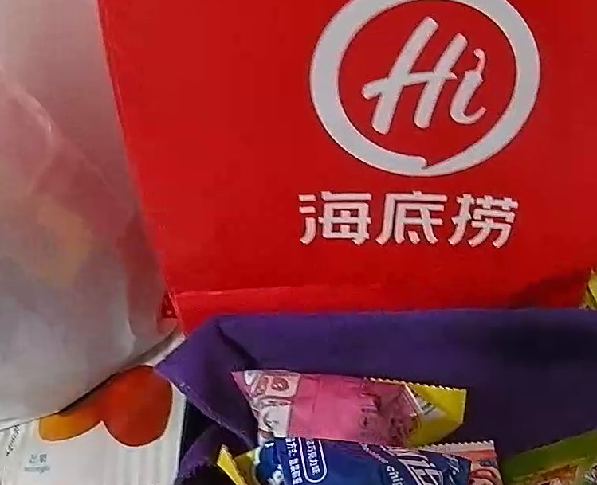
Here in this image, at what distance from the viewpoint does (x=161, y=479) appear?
210mm

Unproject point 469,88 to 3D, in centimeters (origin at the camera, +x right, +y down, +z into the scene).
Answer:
(5.9, -6.1, 16.9)

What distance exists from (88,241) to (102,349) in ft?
0.189

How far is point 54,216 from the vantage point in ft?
0.670

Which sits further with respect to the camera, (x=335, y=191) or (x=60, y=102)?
(x=60, y=102)

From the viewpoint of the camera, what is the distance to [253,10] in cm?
15.2

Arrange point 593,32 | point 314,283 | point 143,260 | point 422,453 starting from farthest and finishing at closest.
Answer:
point 143,260
point 314,283
point 593,32
point 422,453

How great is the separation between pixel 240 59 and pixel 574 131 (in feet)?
0.429

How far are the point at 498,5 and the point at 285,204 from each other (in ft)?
0.373

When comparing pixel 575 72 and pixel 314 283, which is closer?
pixel 575 72

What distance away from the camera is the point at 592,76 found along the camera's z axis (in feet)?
0.522

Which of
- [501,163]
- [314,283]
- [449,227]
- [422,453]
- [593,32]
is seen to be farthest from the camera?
[314,283]

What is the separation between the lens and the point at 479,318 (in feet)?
0.767

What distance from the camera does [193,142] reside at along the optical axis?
0.183 m

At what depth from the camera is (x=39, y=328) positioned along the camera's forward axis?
0.662 feet

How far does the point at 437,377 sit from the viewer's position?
23.6 centimetres

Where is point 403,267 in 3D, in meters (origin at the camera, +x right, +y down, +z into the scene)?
(0.049, 0.011, 0.225)

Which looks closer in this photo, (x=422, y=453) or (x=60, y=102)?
(x=422, y=453)

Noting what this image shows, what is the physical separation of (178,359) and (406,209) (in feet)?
0.397

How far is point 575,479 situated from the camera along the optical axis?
142 millimetres

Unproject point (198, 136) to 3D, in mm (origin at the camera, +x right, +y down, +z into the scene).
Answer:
(-38, -41, 182)

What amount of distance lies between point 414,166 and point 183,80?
0.094 meters

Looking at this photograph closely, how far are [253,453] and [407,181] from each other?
123mm
